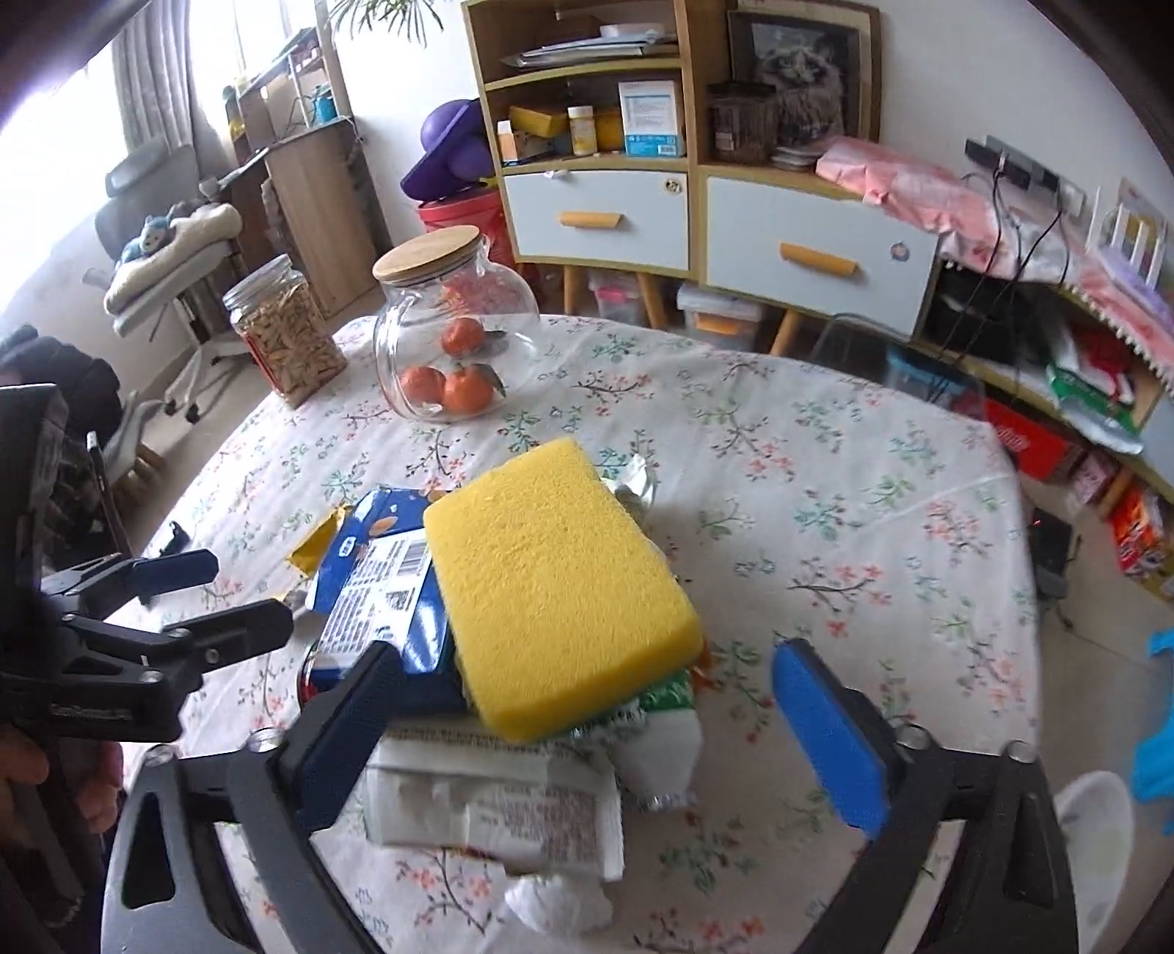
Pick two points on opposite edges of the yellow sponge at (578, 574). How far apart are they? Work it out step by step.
Physical span ≈ 5.6 cm
Edges: (455, 640), (646, 539)
Span in pixels = √((646 - 455)² + (640 - 539)²) = 216 px
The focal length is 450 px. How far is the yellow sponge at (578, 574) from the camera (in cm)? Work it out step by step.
Distance from the camera = focal length · physical span / span in pixels = 450 · 5.6 / 216 = 11.7 cm
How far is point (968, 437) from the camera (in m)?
0.267
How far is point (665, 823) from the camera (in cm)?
16.3
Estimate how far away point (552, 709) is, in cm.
9.7
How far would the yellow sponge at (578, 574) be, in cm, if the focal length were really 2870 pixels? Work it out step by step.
Distance from the camera = focal length · physical span / span in pixels = 2870 · 5.6 / 216 = 74.4 cm
